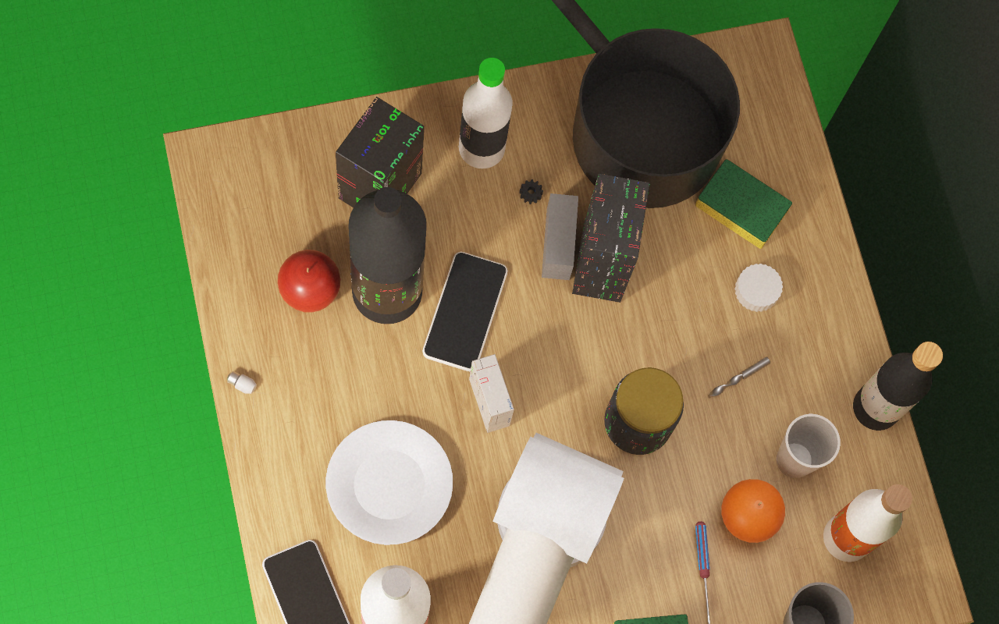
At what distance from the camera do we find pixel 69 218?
2.93 metres

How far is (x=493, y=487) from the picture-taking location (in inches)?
86.84

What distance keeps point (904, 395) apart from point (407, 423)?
0.59 metres

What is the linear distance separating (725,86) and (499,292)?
0.39 m

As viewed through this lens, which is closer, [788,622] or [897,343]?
[788,622]

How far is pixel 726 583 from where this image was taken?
2.19 metres

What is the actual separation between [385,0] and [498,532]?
1213mm

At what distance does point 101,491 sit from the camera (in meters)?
2.80

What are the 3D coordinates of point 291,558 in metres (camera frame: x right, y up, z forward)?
(-0.246, -0.292, 2.157)

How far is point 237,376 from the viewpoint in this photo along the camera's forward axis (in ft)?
7.26

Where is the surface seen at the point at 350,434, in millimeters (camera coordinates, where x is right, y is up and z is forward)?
(-179, -148, 2196)

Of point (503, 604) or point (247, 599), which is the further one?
point (247, 599)

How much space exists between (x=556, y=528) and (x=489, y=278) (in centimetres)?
48.8

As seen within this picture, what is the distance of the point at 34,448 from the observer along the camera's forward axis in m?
2.82

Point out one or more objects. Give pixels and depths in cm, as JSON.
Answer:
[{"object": "jar", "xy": [644, 411], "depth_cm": 213.2}]

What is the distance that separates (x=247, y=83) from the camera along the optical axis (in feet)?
9.92

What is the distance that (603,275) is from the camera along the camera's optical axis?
2.21 metres

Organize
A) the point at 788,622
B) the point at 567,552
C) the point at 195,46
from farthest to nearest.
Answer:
the point at 195,46, the point at 788,622, the point at 567,552
